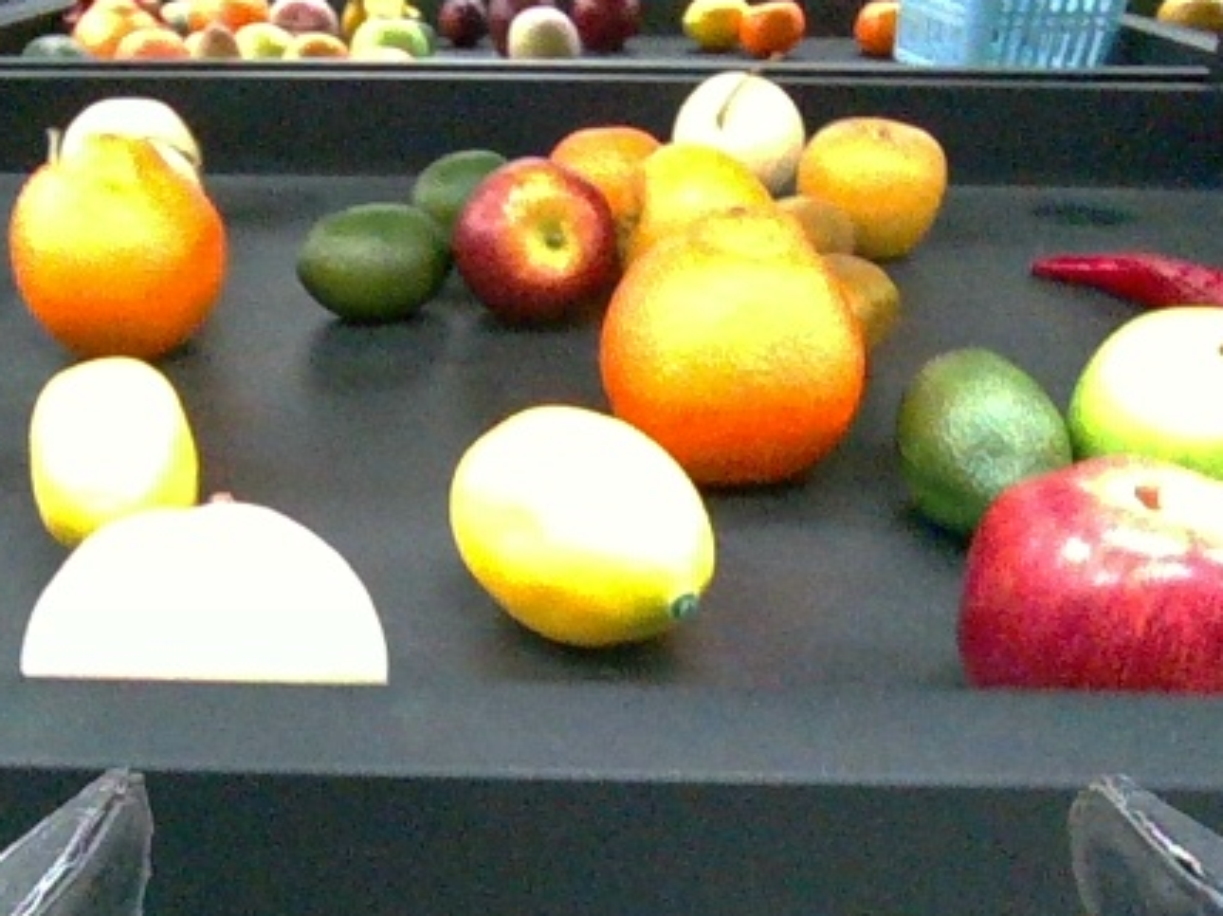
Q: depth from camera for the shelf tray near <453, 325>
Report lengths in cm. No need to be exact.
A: 58 centimeters.
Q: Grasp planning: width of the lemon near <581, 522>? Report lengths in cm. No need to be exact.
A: 8 centimeters.
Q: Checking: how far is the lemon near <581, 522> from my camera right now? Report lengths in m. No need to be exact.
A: 0.31 meters.
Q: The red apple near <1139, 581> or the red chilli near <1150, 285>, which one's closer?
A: The red apple.
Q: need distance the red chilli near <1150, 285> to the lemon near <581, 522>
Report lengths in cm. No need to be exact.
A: 45 centimeters.
